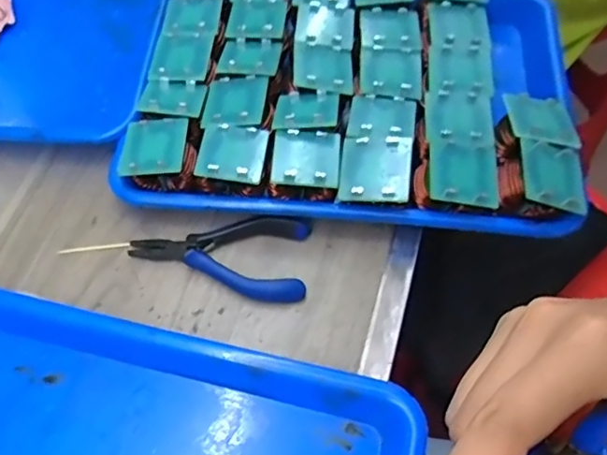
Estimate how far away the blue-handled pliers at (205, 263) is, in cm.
38.9
